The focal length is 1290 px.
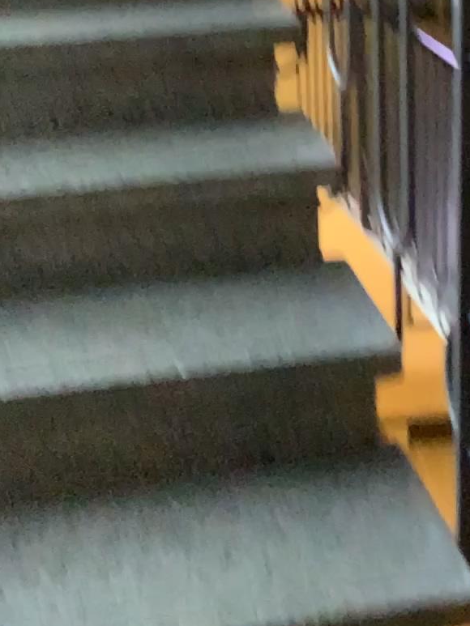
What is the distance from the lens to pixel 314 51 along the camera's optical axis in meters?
2.00

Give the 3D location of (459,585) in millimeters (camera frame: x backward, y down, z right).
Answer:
(-1470, 304, 251)

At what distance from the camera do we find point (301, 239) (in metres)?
1.89

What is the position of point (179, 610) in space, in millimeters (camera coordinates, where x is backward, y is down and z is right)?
(-1438, 320, -59)

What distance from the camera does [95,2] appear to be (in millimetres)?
2333

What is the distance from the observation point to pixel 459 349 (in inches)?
54.6

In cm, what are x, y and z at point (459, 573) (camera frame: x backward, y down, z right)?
(-148, 29, 25)

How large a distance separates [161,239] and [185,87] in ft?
1.42

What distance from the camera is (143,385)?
164 centimetres

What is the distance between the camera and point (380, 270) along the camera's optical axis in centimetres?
174

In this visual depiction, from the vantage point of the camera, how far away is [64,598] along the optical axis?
146 centimetres

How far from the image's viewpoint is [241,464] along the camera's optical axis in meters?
1.68

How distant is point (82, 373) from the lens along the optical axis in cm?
165
